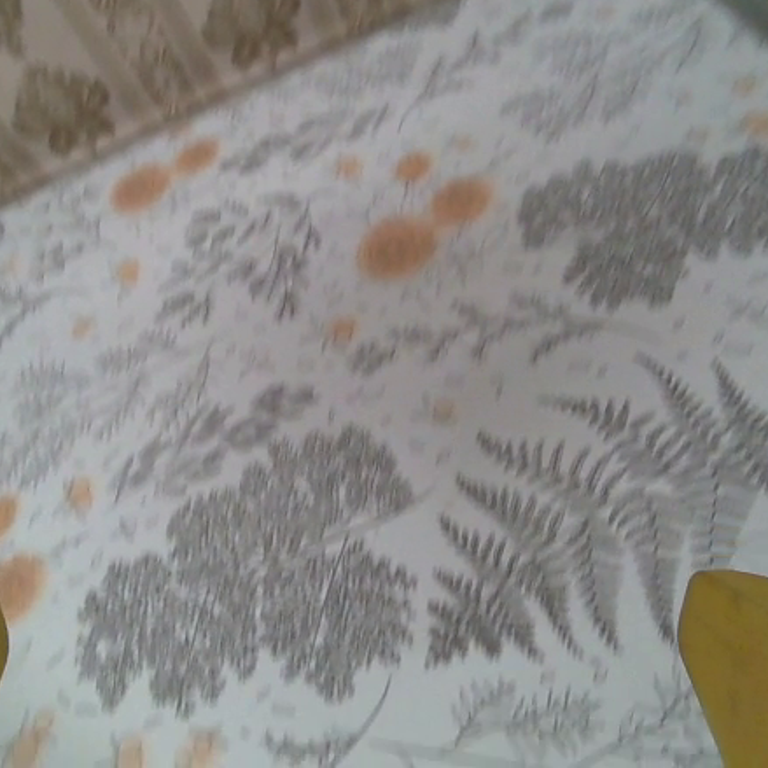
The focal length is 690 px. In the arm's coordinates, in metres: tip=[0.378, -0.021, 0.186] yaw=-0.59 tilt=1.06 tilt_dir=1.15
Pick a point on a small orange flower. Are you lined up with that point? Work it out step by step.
Small orange flower: pixel (401, 244)
Going straight down, the gripper lands at: (490, 724)
Gap right in the picture ≈ -0.013 m
Gap up in the picture ≈ 0.213 m
Picture right, in the arm's axes = (cos(yaw), sin(yaw)) = (cos(-0.59), sin(-0.59)) = (0.831, -0.556)
Picture up, in the arm's axes = (-sin(yaw), cos(yaw)) = (0.556, 0.831)
Move = gap right × picture right + gap up × picture up = -0.013 × (0.831, -0.556) + 0.213 × (0.556, 0.831) = (0.108, 0.184) m
New position = tip + move = (0.378, -0.021) + (0.108, 0.184) = (0.486, 0.163) m
Distance to move = √(0.108² + 0.184²) = 0.213 m
Lined up (within 0.02 m)? 0.213 ≥ 0.02, so no
